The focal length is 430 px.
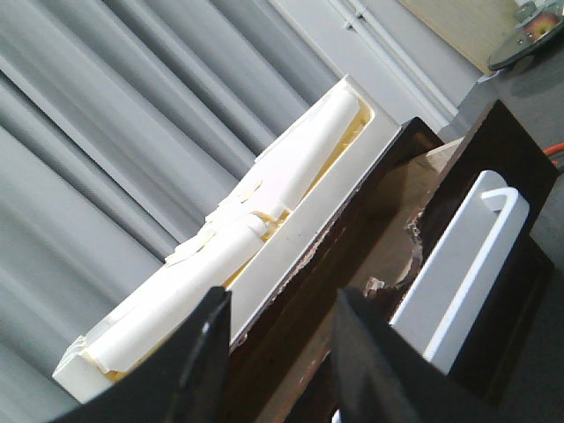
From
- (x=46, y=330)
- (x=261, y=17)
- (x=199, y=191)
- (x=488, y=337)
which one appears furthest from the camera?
(x=261, y=17)

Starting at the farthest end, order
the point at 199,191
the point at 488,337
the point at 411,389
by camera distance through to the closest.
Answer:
the point at 199,191
the point at 488,337
the point at 411,389

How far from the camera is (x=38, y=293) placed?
0.71 meters

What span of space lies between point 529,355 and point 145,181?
0.68 meters

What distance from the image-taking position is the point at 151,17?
0.92 meters

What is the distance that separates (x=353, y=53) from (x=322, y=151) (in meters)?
0.83

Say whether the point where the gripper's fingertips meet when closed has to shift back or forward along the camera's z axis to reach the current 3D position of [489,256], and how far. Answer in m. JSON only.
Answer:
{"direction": "forward", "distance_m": 0.129}

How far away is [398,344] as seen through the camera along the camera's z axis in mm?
84

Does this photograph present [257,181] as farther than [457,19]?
No

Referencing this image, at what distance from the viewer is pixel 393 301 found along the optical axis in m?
0.25

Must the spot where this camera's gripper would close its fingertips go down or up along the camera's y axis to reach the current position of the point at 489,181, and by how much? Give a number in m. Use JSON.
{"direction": "up", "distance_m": 0.042}

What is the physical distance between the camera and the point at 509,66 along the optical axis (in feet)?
3.36

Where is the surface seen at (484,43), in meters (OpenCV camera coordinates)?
(0.514, -0.382, 1.117)

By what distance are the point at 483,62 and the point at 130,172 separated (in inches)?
35.81

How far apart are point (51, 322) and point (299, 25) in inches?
32.94

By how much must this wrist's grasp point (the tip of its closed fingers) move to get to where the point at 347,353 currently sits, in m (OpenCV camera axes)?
(0.016, 0.004, -0.014)

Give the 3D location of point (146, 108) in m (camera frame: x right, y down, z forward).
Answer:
(-0.264, -0.165, 0.849)

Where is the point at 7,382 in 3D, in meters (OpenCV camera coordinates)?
(-0.414, 0.283, 0.658)

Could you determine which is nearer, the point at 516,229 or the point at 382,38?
the point at 516,229

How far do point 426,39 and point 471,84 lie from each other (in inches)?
6.66

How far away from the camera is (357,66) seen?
1.11 metres

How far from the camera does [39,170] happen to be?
2.479 ft

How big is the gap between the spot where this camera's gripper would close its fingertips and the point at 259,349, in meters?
0.20

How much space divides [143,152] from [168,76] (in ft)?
0.54

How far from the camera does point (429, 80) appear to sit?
3.602 feet

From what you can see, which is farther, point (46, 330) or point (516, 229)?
point (46, 330)

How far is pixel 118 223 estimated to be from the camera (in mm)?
805
